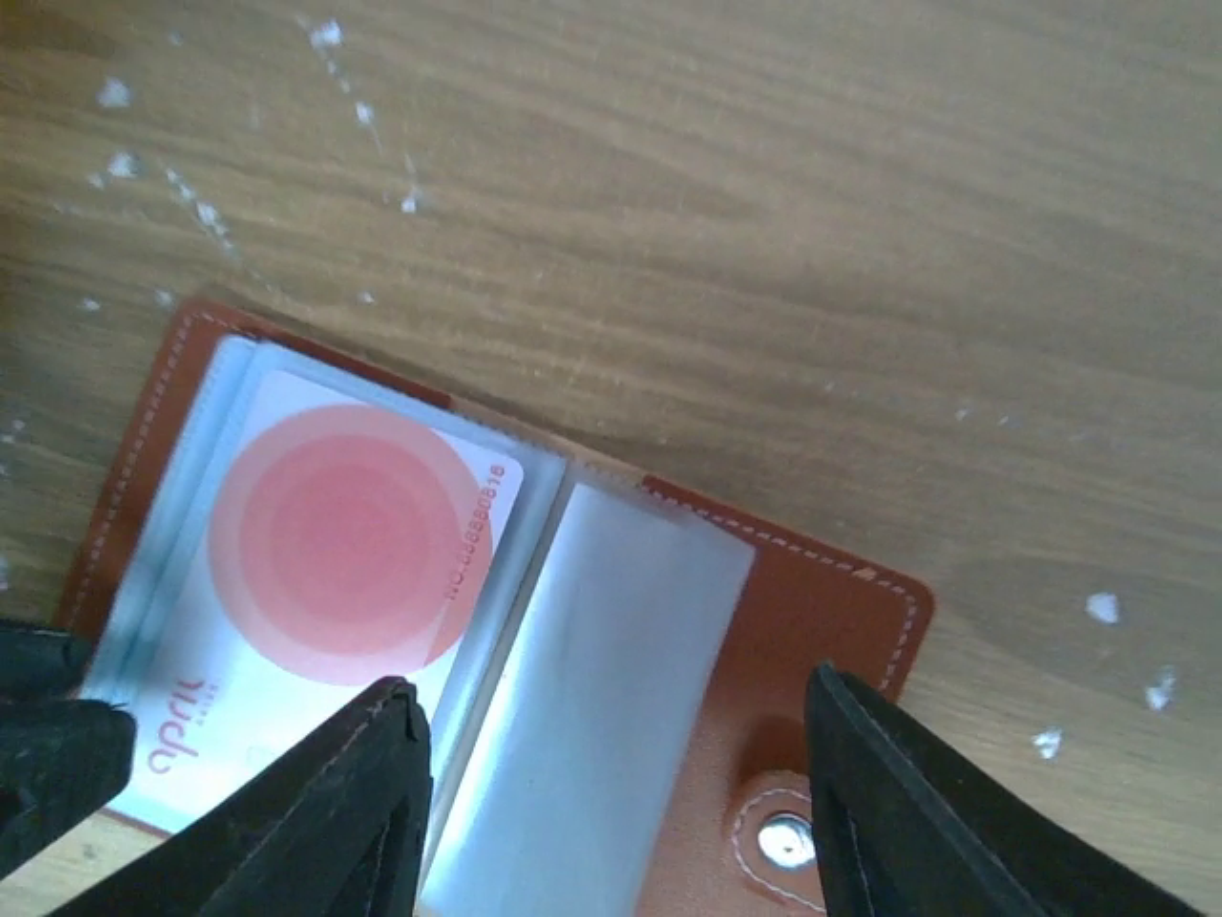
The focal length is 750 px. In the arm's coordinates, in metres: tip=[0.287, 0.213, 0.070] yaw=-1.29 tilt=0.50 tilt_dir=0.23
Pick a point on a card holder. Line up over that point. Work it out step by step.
Card holder: pixel (690, 616)
Going straight down, the gripper lands at: (611, 647)
Gap right in the image ≈ 0.015 m
Gap up in the image ≈ 0.006 m
Image right, in the arm's axes = (cos(yaw), sin(yaw)) = (cos(-1.29), sin(-1.29)) = (0.277, -0.961)
Image up, in the arm's axes = (-sin(yaw), cos(yaw)) = (0.961, 0.277)
Move = gap right * image right + gap up * image up = 0.015 * (0.277, -0.961) + 0.006 * (0.961, 0.277) = (0.010, -0.013) m
Goal = tip + move = (0.287, 0.213) + (0.010, -0.013) = (0.297, 0.200) m
Length of the move = sqrt(0.010^2 + (-0.013)^2) = 0.016 m
Lined up already (within 0.02 m)? 0.016 < 0.02, so yes
